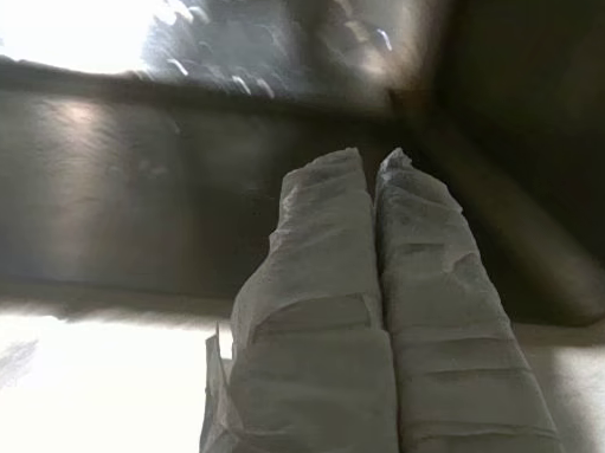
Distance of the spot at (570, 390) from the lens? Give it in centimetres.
25.2cm.
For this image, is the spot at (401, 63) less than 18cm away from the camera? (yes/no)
No.
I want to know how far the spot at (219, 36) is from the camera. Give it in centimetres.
38.2cm.
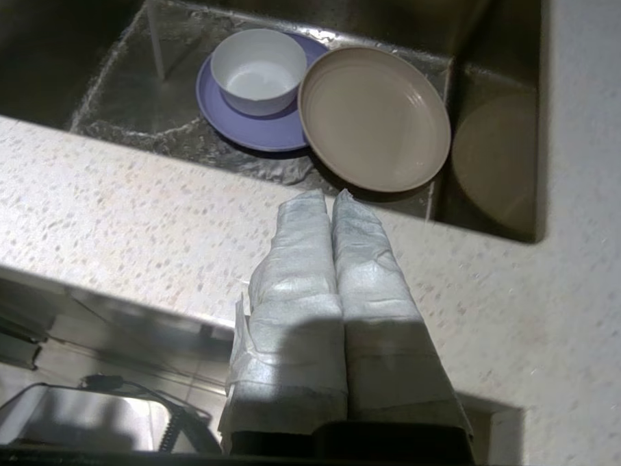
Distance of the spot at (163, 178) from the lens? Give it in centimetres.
27.4cm.
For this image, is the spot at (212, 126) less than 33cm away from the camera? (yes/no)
No.
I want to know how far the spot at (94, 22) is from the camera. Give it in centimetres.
53.8cm.
